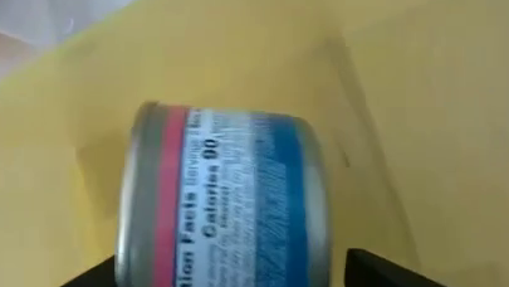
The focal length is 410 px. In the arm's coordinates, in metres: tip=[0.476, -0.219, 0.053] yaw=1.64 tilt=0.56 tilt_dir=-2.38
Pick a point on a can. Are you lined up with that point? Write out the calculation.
Can: pixel (224, 262)
Going straight down, the gripper lands at: (245, 264)
Offset right in the image ≈ 0.004 m
Offset up in the image ≈ 0.004 m
Image right, in the arm's axes = (cos(yaw), sin(yaw)) = (cos(1.64), sin(1.64)) = (-0.069, 0.998)
Image up, in the arm's axes = (-sin(yaw), cos(yaw)) = (-0.998, -0.069)
Move = offset right × image right + offset up × image up = 0.004 × (-0.069, 0.998) + 0.004 × (-0.998, -0.069) = (-0.004, 0.004) m
New position = tip + move = (0.476, -0.219) + (-0.004, 0.004) = (0.472, -0.215) m
Length of the move = √((-0.004)² + 0.004²) = 0.006 m
Lined up (within 0.02 m)? 0.006 < 0.02, so yes
